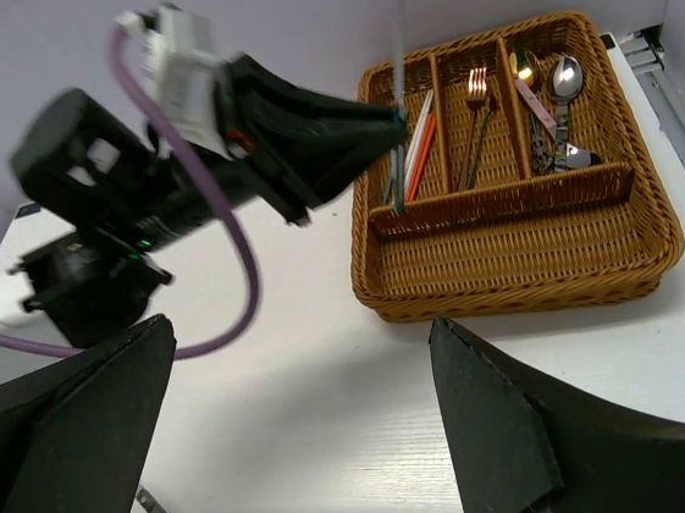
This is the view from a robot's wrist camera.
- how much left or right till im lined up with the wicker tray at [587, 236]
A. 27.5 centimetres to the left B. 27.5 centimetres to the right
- B. 27.5 centimetres to the right
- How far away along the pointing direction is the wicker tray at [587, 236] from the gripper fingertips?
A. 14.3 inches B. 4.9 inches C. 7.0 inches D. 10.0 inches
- D. 10.0 inches
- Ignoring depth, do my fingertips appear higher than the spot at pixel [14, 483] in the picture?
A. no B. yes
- B. yes
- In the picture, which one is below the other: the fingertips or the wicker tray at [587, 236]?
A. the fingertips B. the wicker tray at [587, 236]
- A. the fingertips
